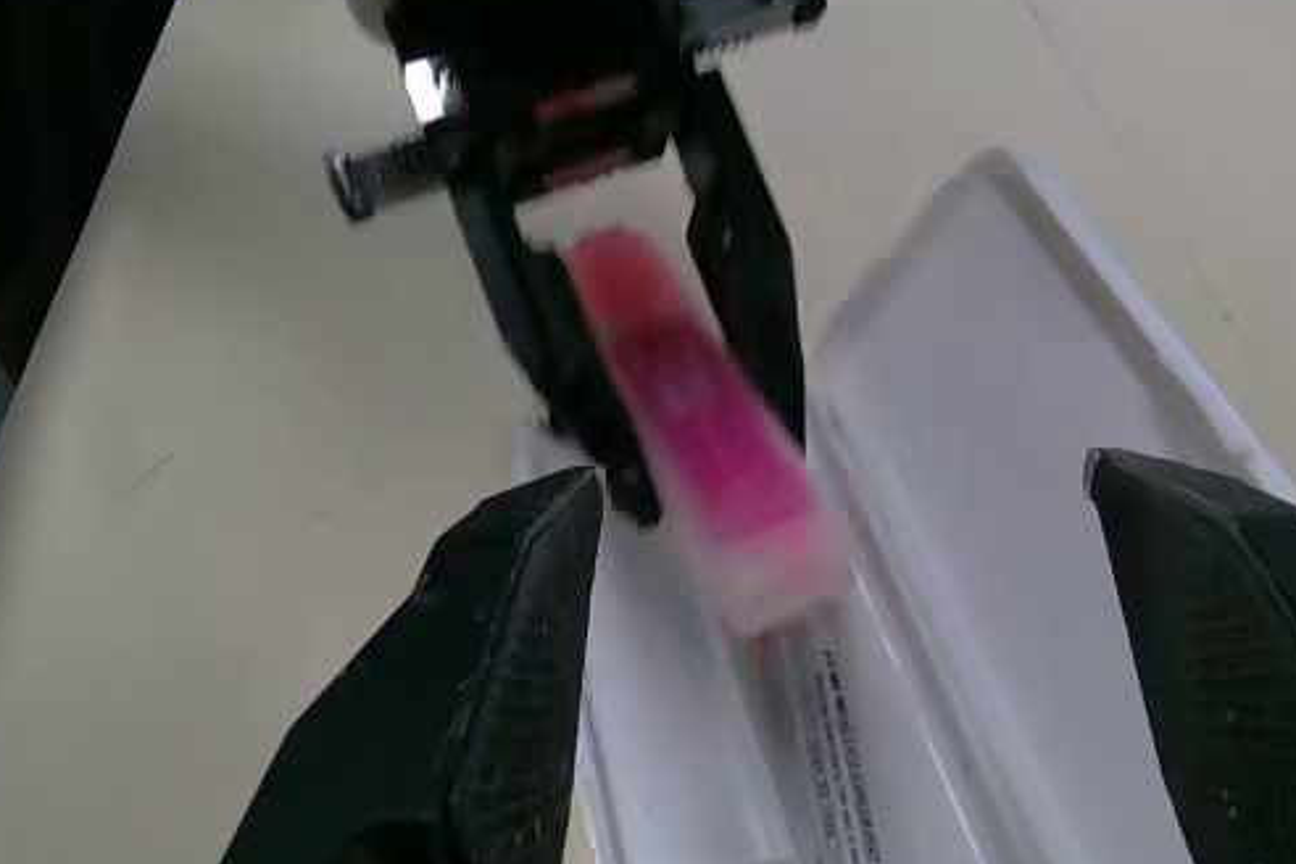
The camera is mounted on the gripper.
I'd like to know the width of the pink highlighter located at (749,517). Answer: Probably around 1.0 inches.
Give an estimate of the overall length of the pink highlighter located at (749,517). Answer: 3.7 inches.
